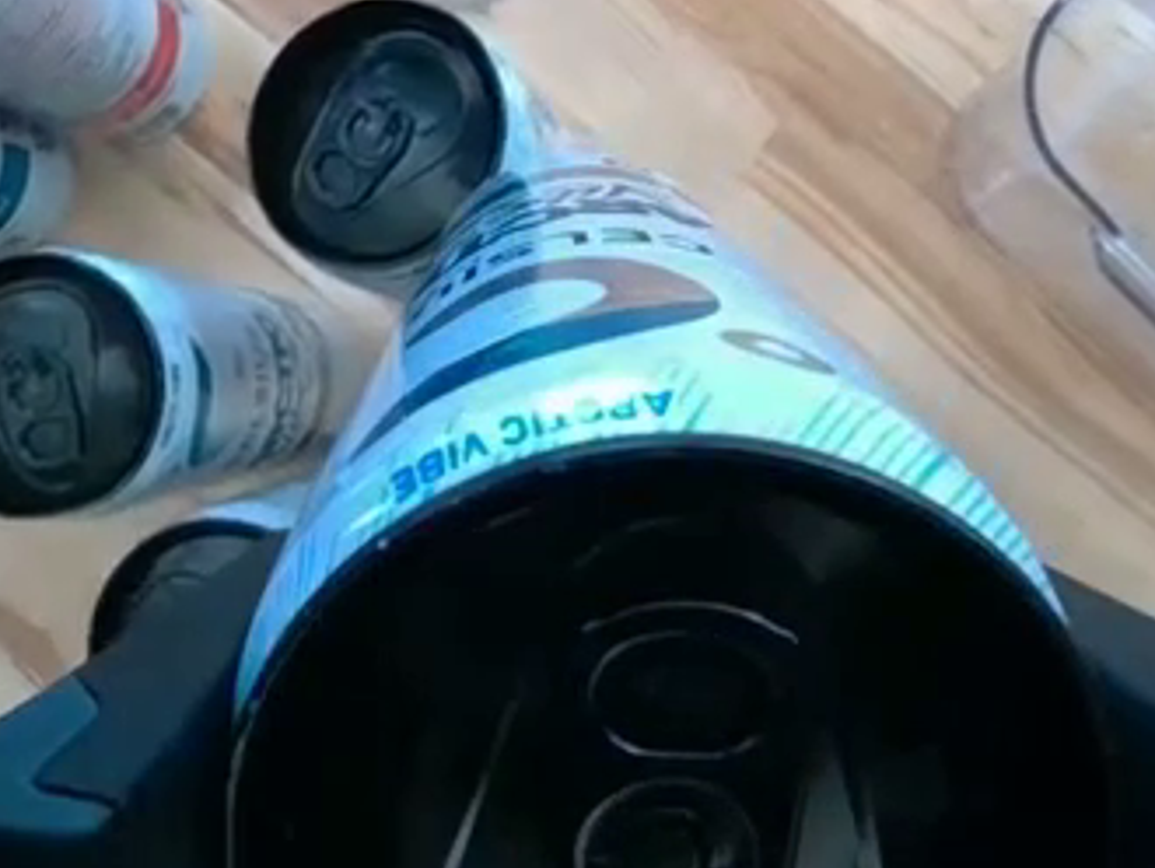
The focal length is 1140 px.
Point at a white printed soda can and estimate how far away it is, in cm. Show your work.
Pixel: (666, 621)
Edges: (271, 584), (1048, 584)
Span in the image = 1048 - 271 = 777 px
Physical span ≈ 4.7 cm
Distance from the camera = focal length · physical span / span in the image = 1140 · 4.7 / 777 = 6.9 cm
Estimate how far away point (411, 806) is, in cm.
7.0
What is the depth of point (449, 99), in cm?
20.4
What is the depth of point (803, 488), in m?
0.067
